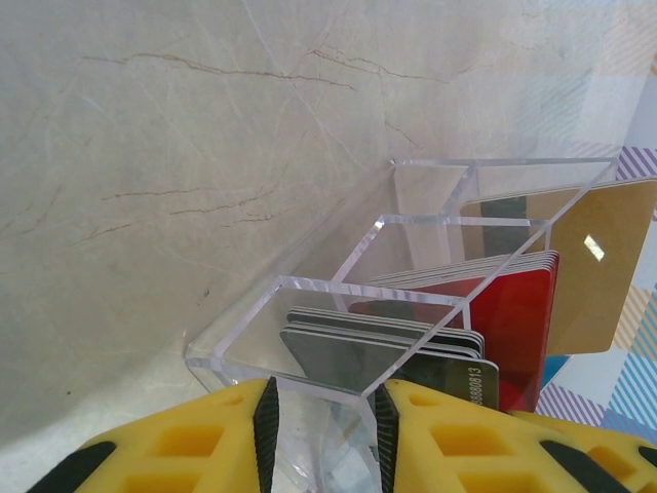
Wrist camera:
**Question:** Find the depth of the point at (382, 112). Report lengths in cm.
**Answer:** 13.3 cm

**Question:** How far from the camera would you say the point at (625, 253) is, in cm?
**Answer:** 12.0 cm

**Question:** Let me check the distance from the point at (366, 137) to the point at (625, 253). Report lengths in cm.
**Answer:** 8.6 cm

**Question:** If you measured from the camera, would the point at (366, 137) or the point at (72, 162) be closer?
**Answer:** The point at (72, 162)

